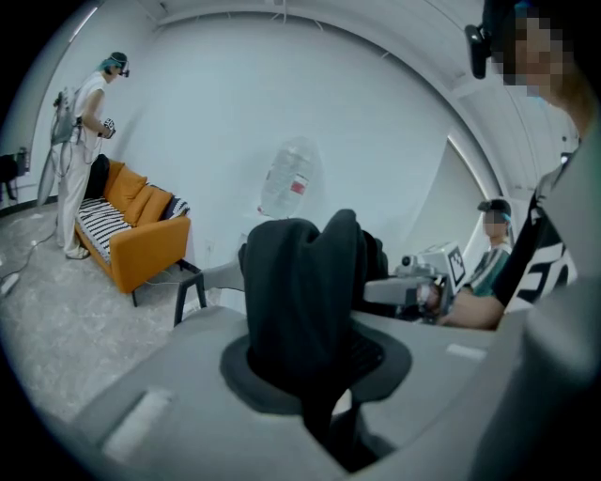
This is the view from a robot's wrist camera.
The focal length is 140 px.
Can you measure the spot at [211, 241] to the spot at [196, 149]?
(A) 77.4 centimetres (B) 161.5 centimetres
A
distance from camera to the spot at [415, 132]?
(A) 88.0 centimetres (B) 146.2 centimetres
A
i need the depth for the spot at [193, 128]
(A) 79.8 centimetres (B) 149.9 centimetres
A
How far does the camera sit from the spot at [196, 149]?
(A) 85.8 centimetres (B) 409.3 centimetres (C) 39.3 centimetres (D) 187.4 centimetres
A
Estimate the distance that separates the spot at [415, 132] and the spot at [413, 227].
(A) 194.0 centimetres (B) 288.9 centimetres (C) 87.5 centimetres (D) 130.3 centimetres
C
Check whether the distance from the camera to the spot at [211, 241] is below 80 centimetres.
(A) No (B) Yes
A
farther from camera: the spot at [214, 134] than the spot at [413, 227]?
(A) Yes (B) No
B
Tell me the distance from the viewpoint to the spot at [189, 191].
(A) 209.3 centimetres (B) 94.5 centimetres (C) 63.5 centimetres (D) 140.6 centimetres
B
